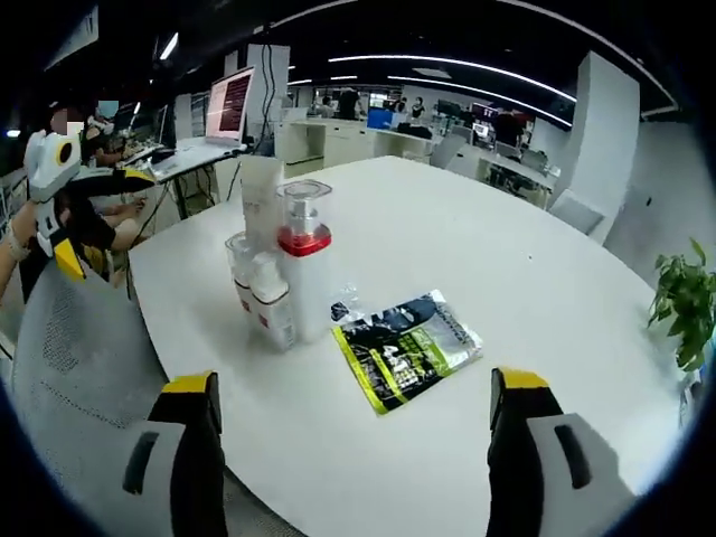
the surface at (499, 248) camera range ... 44.7 centimeters
sensor-to-surface at (512, 151) distance ... 253.3 centimeters
sensor-to-surface at (507, 236) distance ... 50.1 centimeters
camera range to the surface at (213, 307) ... 27.4 centimeters
the surface at (360, 276) camera distance ... 34.4 centimeters
the surface at (497, 314) vs the surface at (543, 178) closest ... The surface at (497, 314)
